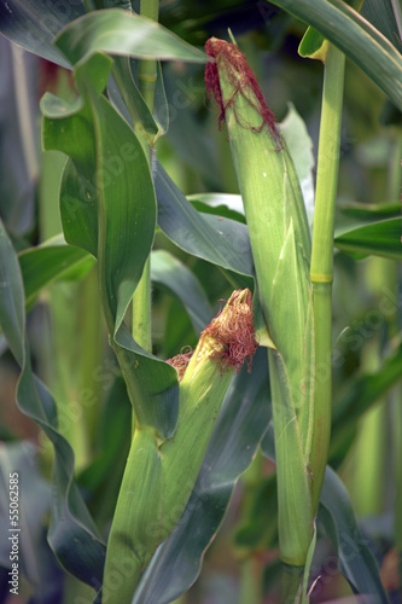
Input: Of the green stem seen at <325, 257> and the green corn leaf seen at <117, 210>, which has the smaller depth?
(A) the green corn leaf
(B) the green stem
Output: A
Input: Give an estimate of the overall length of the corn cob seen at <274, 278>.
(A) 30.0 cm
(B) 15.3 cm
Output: A
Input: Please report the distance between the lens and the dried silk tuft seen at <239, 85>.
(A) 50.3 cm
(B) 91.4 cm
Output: A
